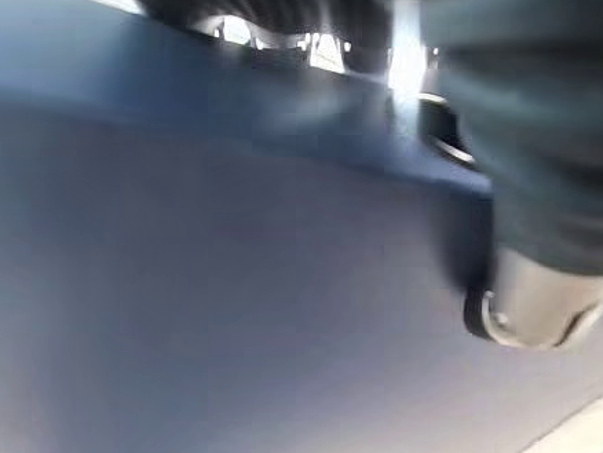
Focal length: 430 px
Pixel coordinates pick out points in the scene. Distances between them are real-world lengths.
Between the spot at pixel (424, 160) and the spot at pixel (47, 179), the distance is 7 centimeters.
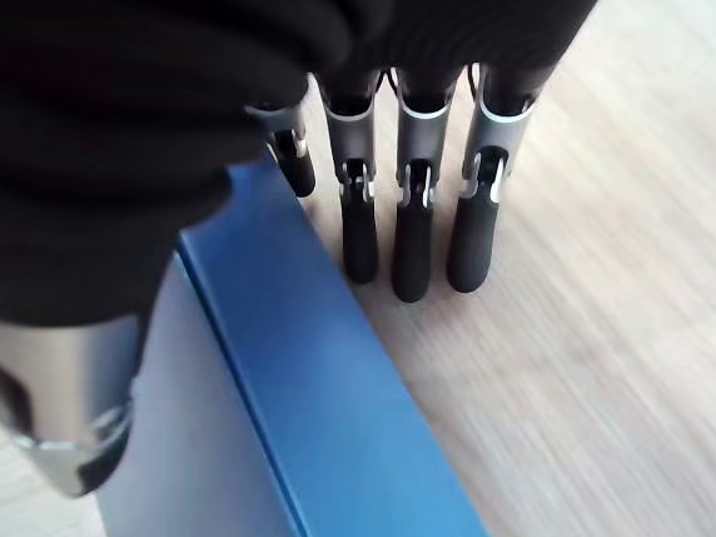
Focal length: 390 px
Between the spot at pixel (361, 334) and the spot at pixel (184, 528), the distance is 10 centimeters.
